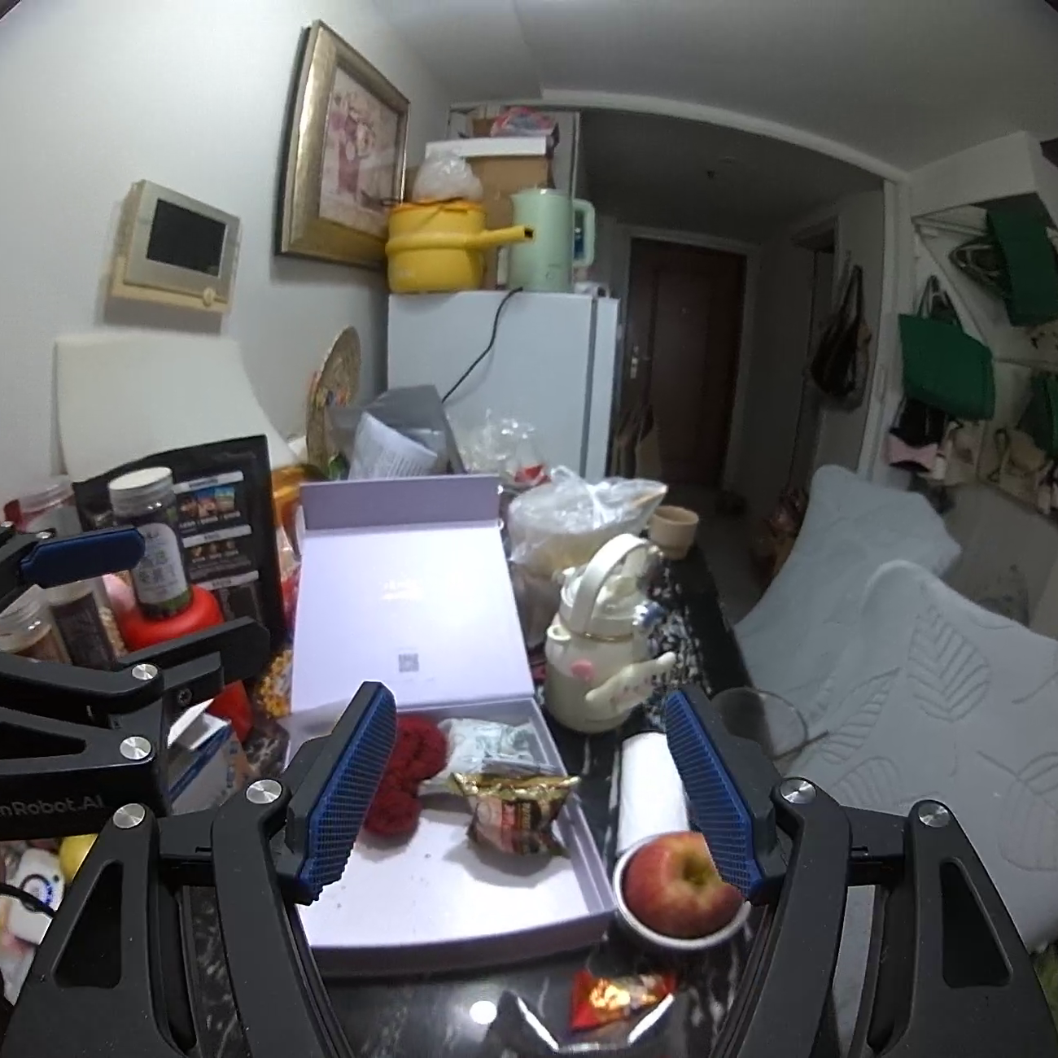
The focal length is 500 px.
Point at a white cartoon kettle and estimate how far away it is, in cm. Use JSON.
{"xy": [602, 670], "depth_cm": 42.8}
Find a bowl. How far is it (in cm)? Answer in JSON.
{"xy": [629, 920], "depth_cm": 24.8}
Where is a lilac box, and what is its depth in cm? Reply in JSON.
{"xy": [408, 596], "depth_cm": 49.0}
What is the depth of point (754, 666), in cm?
86.5
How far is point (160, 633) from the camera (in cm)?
33.0
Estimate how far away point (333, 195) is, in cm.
71.1
